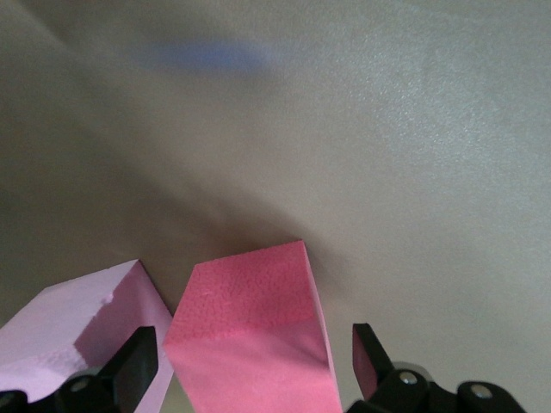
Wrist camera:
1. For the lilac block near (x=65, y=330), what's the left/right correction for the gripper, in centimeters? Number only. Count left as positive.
7.4
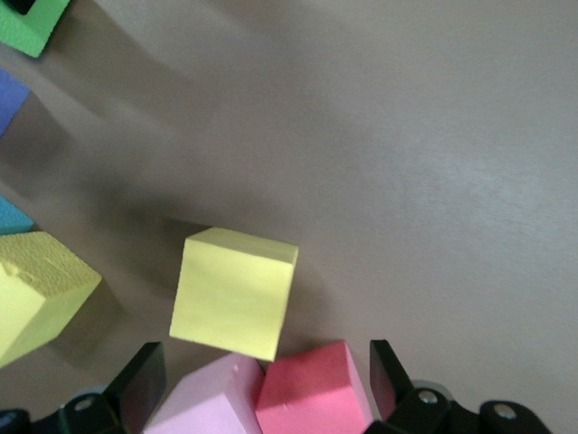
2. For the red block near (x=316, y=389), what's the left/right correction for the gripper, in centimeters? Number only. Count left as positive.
-2.7
